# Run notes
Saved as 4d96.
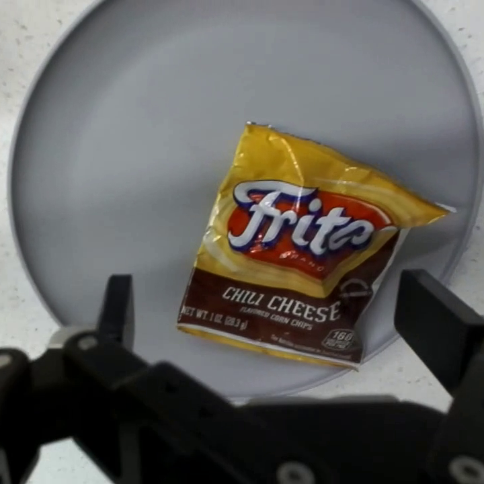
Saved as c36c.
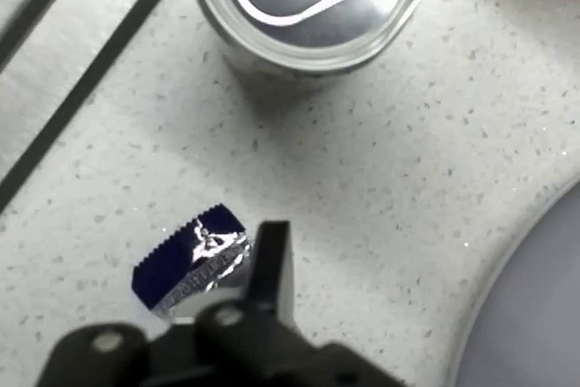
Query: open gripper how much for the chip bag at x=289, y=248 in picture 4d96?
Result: 11.1 centimeters
